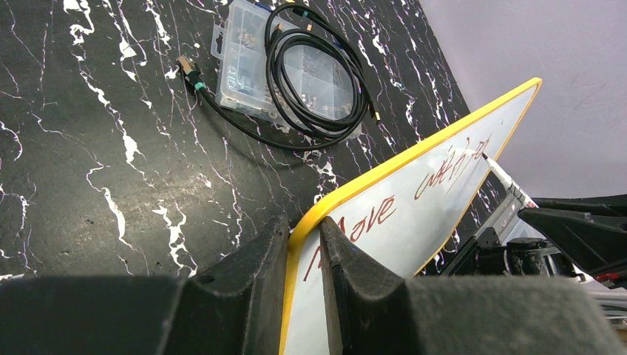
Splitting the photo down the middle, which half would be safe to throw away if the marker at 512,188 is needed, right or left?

left

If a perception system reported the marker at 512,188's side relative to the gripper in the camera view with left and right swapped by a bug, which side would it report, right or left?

left

